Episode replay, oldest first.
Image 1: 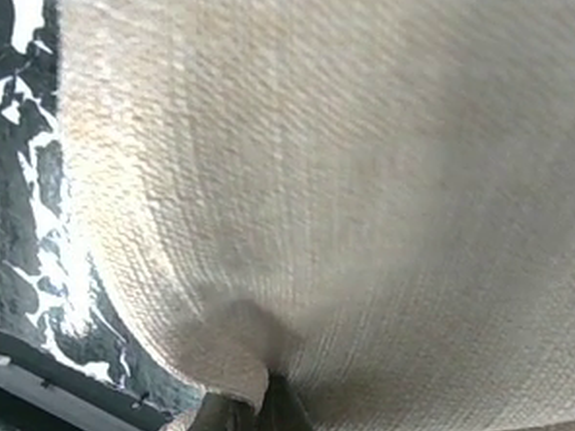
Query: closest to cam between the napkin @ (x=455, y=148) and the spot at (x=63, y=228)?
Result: napkin @ (x=455, y=148)
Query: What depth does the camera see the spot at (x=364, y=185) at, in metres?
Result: 0.117
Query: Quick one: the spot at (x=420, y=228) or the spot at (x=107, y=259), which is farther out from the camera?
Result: spot at (x=107, y=259)
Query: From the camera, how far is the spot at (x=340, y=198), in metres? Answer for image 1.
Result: 0.119
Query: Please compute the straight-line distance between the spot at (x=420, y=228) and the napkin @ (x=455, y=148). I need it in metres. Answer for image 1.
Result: 0.013
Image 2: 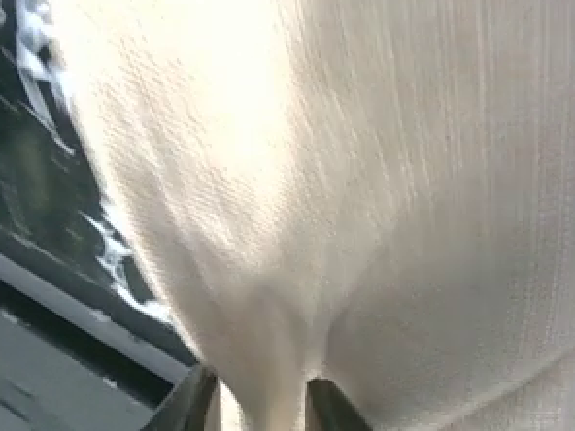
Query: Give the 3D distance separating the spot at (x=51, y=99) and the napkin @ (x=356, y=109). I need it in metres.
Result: 0.101
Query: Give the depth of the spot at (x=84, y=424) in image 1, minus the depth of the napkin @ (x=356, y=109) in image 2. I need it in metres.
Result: 0.086
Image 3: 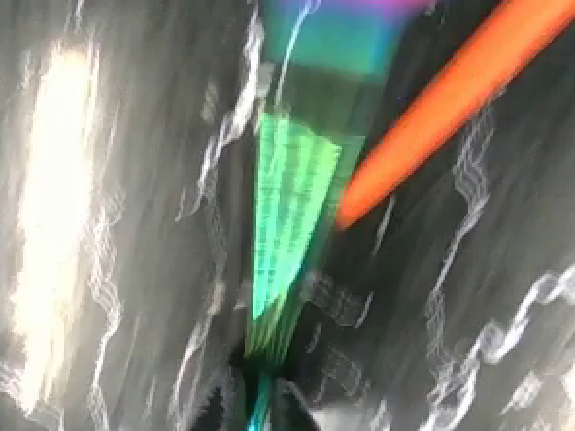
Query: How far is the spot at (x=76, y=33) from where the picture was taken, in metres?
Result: 0.129
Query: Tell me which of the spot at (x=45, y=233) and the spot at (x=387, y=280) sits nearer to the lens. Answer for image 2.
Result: spot at (x=387, y=280)
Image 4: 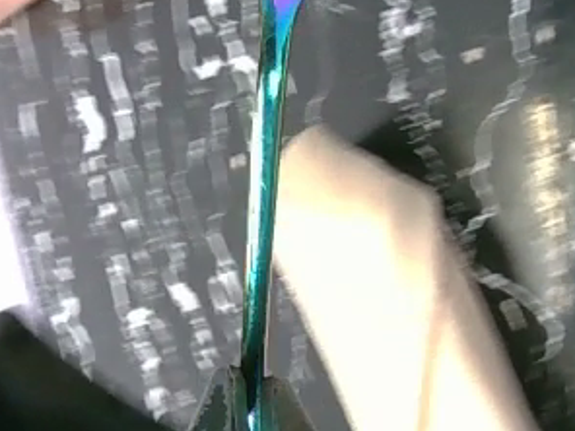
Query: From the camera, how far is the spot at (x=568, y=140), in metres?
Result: 0.235
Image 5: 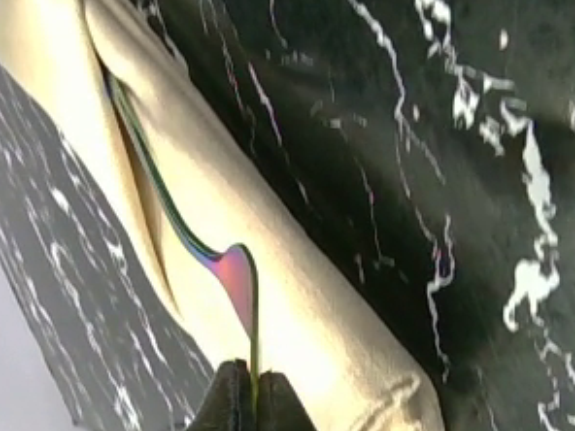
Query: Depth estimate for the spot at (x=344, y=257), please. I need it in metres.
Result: 0.225
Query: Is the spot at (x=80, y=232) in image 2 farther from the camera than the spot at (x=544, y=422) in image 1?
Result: Yes.
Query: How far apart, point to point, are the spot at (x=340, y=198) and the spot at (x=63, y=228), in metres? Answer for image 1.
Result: 0.066
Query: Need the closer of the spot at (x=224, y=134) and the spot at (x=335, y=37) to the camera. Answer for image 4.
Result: spot at (x=335, y=37)
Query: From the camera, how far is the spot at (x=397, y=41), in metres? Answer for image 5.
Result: 0.176
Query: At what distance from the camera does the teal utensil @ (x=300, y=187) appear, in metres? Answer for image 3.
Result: 0.130
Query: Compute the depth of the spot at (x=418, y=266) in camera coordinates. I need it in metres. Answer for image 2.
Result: 0.125
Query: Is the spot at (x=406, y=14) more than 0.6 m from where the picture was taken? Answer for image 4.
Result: No.
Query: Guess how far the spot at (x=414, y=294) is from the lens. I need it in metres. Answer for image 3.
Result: 0.137
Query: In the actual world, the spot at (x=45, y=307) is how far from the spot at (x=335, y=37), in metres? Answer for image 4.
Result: 0.493
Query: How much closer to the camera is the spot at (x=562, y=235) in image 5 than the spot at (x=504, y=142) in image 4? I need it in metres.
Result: 0.098
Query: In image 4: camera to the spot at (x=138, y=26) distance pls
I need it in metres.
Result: 0.429
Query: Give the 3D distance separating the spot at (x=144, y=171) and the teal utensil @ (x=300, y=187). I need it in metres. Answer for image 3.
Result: 0.028
